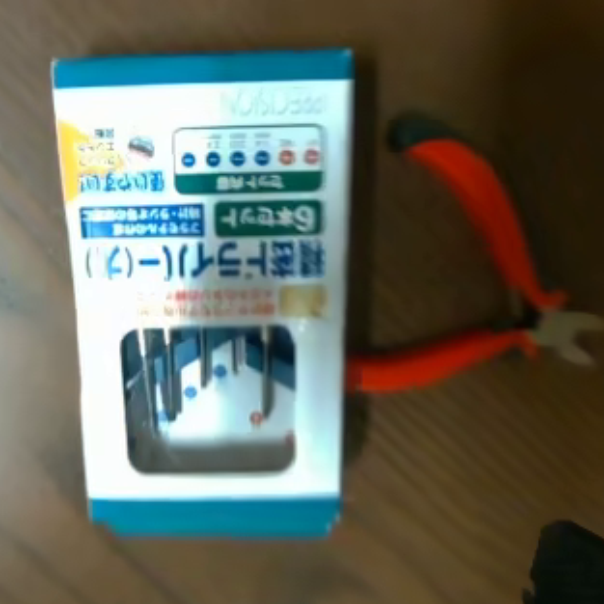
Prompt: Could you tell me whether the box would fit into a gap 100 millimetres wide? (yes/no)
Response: yes

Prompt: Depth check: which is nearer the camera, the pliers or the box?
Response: the box

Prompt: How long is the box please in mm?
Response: ~134 millimetres

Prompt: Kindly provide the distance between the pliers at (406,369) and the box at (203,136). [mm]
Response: ~101 millimetres

